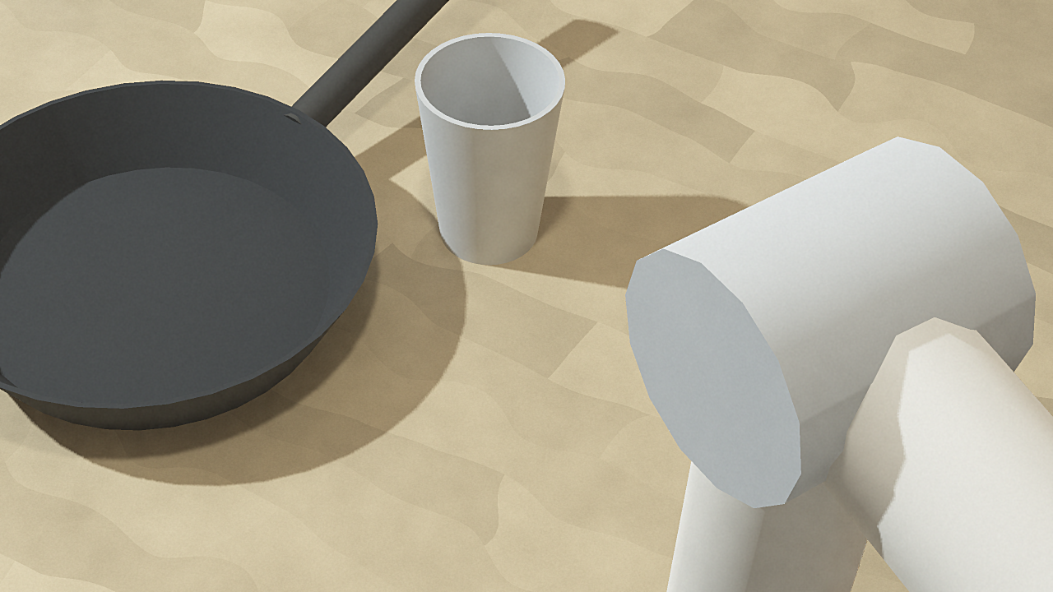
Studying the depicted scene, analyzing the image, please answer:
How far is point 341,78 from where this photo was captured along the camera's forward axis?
1.04 m

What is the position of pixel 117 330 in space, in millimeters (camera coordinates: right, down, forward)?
(-212, 18, 968)

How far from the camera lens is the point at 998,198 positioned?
1057 millimetres

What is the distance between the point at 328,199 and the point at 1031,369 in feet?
1.25

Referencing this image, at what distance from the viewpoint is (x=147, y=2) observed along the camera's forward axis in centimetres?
116.5

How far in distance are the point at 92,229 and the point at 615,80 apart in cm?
32.1

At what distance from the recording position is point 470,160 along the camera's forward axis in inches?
37.29

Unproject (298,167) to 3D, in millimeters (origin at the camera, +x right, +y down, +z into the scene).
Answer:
(-126, -71, 1030)

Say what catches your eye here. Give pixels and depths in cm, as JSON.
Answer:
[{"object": "pan", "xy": [182, 239], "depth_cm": 101.5}]

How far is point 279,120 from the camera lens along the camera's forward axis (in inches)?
40.65

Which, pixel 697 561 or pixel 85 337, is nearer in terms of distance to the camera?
pixel 697 561

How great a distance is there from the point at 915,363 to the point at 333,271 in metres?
0.57

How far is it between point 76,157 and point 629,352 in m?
0.33

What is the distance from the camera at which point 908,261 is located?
46.4cm

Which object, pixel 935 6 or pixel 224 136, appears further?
pixel 935 6

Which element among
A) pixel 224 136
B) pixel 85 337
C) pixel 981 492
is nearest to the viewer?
pixel 981 492

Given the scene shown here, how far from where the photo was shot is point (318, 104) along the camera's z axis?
40.64 inches

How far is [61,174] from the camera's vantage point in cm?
103.7
